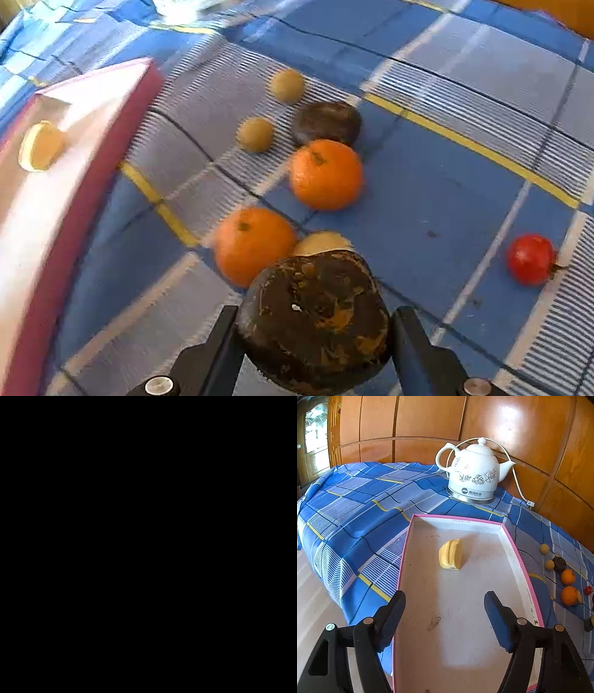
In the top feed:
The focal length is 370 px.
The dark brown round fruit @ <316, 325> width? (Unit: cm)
~4.4 cm

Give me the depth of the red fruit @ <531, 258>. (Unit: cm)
~15.9 cm

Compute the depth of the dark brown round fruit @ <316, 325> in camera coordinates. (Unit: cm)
~10.3 cm

